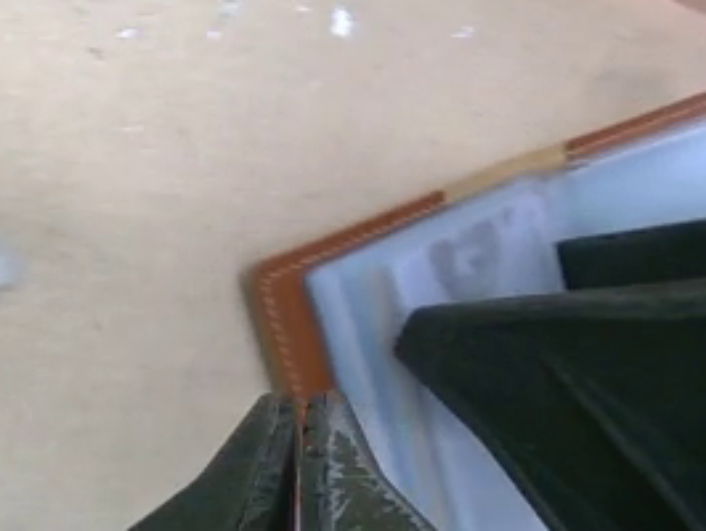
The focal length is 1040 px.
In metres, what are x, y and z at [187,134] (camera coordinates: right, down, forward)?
(-0.035, -0.028, 0.217)

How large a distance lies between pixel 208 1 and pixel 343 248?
0.062 m

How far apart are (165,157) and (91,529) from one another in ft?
0.251

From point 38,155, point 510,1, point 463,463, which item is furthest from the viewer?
point 510,1

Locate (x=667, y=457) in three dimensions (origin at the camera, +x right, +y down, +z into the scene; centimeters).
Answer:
(5.5, 3.3, 18.0)

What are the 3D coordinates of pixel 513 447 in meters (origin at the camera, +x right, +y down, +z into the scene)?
(0.032, 0.036, 0.204)

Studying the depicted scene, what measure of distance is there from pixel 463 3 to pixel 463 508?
0.124 m

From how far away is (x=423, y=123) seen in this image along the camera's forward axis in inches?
9.97

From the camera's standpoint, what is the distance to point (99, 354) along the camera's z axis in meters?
0.207

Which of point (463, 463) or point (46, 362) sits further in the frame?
point (463, 463)

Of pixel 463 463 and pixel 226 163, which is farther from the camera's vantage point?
pixel 463 463

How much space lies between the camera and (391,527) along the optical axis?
0.307ft

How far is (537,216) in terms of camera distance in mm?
261

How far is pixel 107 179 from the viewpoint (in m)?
0.207

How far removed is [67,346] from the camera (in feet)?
0.666

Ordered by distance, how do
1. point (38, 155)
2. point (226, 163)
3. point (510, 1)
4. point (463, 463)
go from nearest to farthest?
point (38, 155)
point (226, 163)
point (463, 463)
point (510, 1)

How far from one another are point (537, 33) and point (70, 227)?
0.139m

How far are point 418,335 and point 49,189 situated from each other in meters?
0.079

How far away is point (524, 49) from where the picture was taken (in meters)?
0.273

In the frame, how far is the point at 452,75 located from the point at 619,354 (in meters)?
0.100

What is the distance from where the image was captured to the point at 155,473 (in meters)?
0.214

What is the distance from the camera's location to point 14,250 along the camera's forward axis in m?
0.196
